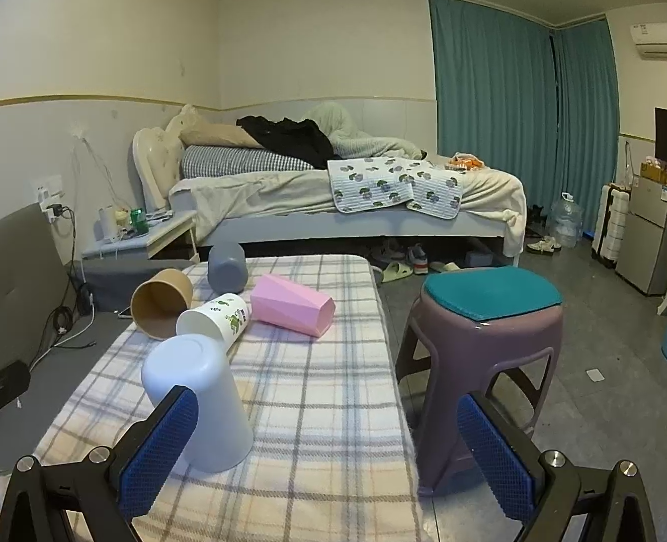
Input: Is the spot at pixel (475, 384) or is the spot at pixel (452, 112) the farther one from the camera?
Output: the spot at pixel (452, 112)
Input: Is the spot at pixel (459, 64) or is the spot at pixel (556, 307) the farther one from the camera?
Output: the spot at pixel (459, 64)
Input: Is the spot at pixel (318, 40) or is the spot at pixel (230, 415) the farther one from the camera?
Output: the spot at pixel (318, 40)
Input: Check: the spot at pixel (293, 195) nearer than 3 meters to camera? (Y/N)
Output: Y
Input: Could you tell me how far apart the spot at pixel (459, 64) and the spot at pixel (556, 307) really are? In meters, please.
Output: roughly 3.05 meters
